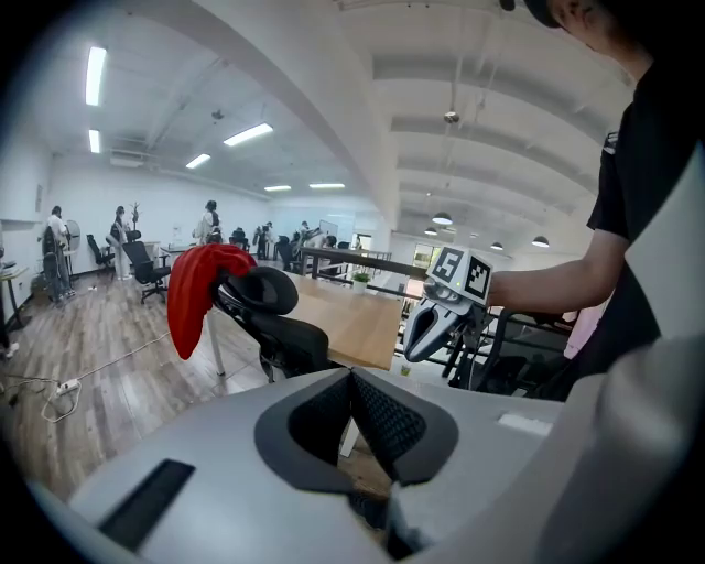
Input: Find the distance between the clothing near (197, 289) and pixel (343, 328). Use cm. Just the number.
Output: 54.6
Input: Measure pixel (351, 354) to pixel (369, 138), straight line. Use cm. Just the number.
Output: 290.1
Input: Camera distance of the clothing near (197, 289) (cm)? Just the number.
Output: 26.2
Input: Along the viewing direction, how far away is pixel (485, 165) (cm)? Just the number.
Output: 263.5
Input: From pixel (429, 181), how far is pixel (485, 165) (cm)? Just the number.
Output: 161.8
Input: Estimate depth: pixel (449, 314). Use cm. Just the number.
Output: 23.3
